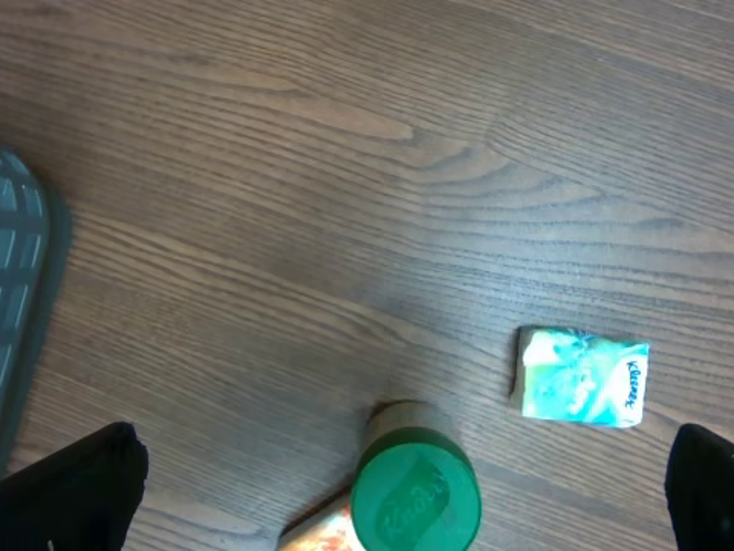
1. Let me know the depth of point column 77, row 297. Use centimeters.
33.9 cm
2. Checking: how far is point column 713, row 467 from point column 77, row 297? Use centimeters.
36.3 cm
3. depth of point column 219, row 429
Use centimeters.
33.2 cm
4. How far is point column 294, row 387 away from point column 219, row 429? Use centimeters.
5.7 cm
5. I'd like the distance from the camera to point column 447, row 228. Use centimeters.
32.3 cm
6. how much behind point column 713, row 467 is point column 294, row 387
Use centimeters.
25.6 cm
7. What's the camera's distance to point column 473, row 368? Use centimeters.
32.1 cm
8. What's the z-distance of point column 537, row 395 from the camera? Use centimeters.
29.3 cm
